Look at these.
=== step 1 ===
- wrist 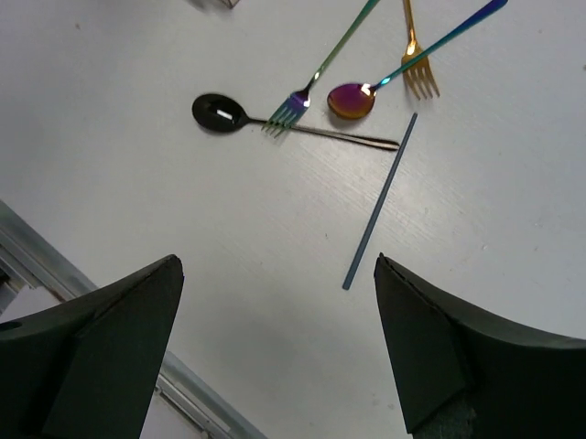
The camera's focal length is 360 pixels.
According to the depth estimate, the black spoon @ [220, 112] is 359 mm from the camera.
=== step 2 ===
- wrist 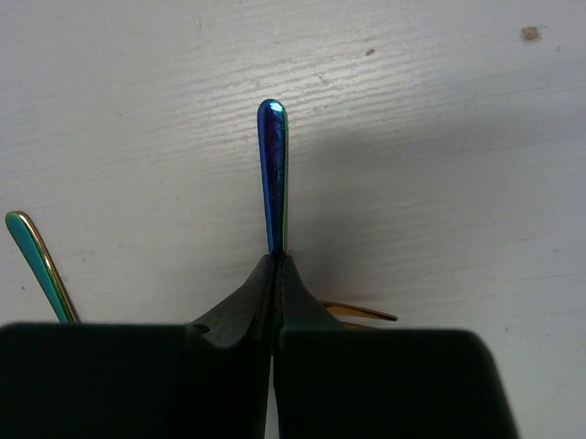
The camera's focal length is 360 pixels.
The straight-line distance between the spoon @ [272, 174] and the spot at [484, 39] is 91 mm.
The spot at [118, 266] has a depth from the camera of 159 mm.
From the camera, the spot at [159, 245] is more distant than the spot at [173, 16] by 21 mm.
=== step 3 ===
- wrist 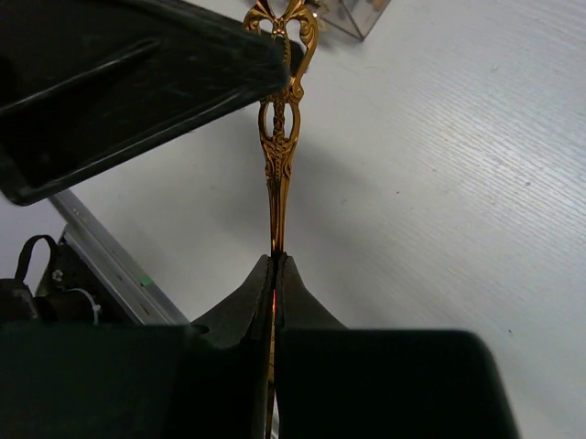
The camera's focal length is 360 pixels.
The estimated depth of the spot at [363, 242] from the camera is 307 mm.
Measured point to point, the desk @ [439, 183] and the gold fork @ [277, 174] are 190 mm apart.
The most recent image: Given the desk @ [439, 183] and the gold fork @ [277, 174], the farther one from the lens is the desk.
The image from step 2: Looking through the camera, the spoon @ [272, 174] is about 142 mm away.
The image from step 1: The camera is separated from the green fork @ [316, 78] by 365 mm.
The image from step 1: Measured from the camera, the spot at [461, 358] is 75 mm away.
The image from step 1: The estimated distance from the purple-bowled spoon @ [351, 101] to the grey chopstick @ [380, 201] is 101 mm.
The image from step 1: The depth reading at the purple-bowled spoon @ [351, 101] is 343 mm.
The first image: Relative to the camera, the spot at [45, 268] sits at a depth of 395 mm.
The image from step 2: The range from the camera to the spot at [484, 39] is 127 mm.
